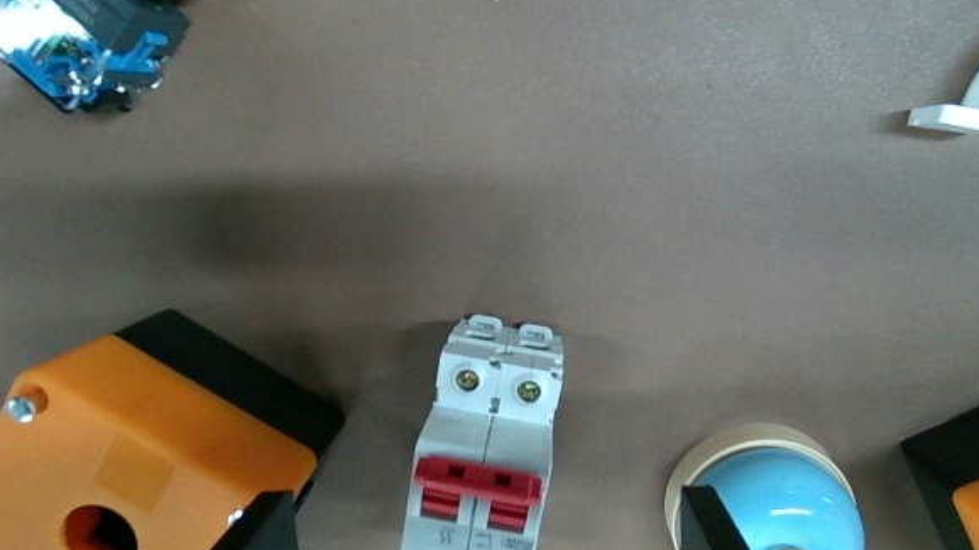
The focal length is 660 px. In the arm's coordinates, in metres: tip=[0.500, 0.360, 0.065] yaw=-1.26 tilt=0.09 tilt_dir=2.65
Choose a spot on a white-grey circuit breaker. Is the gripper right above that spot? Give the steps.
White-grey circuit breaker: at (484, 462)
Where the gripper would land: (488, 499)
Error right in the picture ≈ -0.001 m
Error up in the picture ≈ 0.008 m
Picture right, in the arm's axes = (cos(yaw), sin(yaw)) = (cos(-1.26), sin(-1.26)) = (0.306, -0.952)
Picture up, in the arm's axes = (-sin(yaw), cos(yaw)) = (0.952, 0.306)
Move = error right · picture right + error up · picture up = -0.001 · (0.306, -0.952) + 0.008 · (0.952, 0.306) = (0.007, 0.003) m
Target = tip + move = (0.500, 0.360) + (0.007, 0.003) = (0.507, 0.363) m
Length of the move = √(0.007² + 0.003²) = 0.008 m
Lined up (within 0.02 m)? 0.008 < 0.02, so yes
